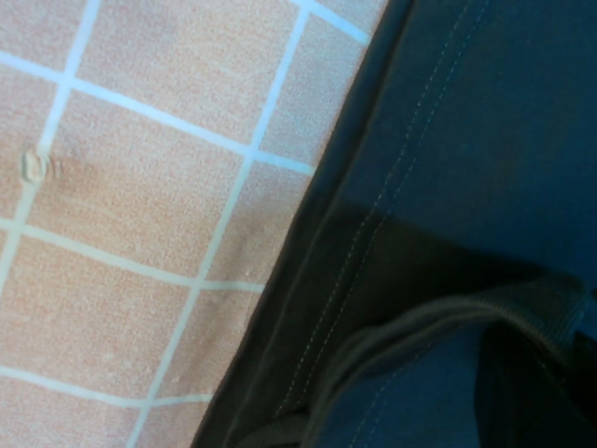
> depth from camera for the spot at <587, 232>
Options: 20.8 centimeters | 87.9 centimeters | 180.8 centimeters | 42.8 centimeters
20.8 centimeters
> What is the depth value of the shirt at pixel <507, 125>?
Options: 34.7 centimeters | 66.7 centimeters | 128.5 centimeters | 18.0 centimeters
18.0 centimeters
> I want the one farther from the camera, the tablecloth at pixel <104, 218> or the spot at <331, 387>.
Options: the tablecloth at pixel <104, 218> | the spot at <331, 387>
the spot at <331, 387>
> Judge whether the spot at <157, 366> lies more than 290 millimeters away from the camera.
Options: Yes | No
No
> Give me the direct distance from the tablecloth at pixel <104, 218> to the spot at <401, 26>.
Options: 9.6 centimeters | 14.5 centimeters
9.6 centimeters
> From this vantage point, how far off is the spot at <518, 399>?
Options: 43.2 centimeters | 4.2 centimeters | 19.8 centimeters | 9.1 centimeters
9.1 centimeters
